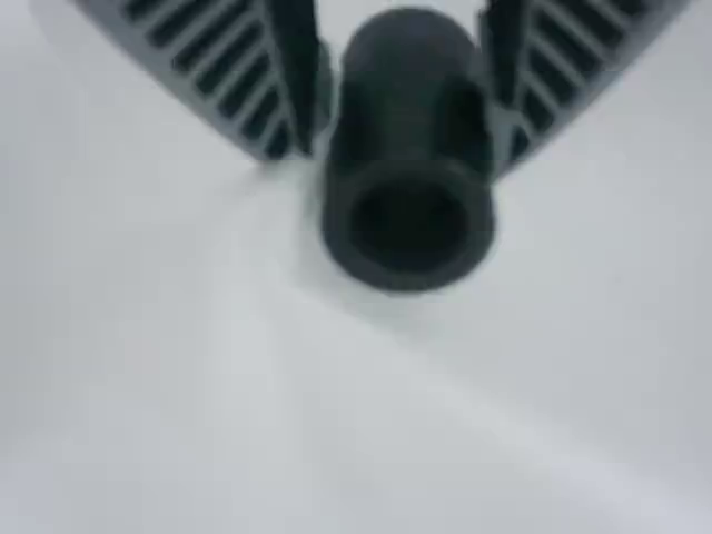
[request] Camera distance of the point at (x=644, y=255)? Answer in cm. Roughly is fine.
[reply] 15 centimeters.
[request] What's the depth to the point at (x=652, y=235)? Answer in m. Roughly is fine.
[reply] 0.14 meters.
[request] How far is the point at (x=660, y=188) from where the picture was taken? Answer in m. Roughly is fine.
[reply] 0.13 meters.
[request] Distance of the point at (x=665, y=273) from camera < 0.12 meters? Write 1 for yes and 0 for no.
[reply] 0
